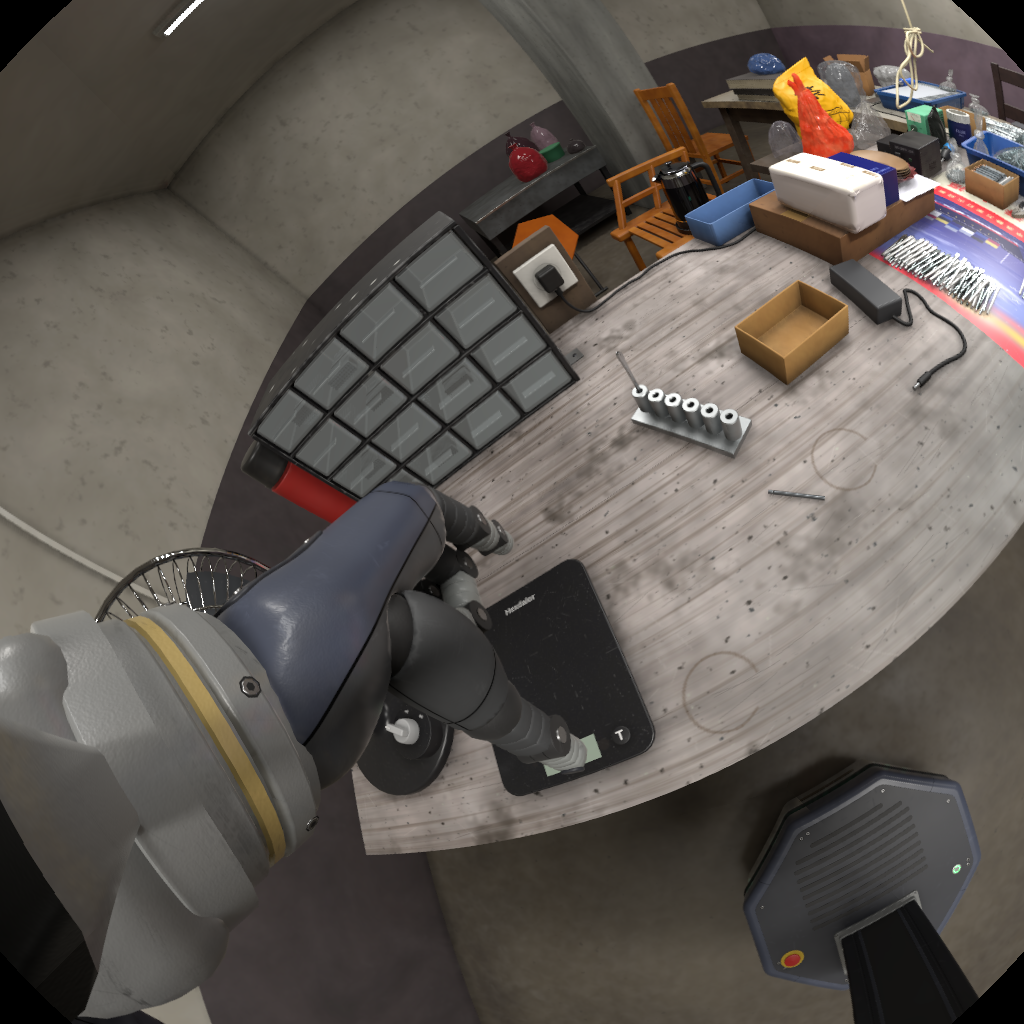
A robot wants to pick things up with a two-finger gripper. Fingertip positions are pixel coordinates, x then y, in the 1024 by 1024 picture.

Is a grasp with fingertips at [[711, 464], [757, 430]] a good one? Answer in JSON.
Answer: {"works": false, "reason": "off_balance"}

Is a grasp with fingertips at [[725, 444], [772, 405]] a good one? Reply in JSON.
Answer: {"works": false, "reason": "off_balance"}

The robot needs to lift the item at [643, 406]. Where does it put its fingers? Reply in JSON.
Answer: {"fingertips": [[685, 447], [731, 407]]}

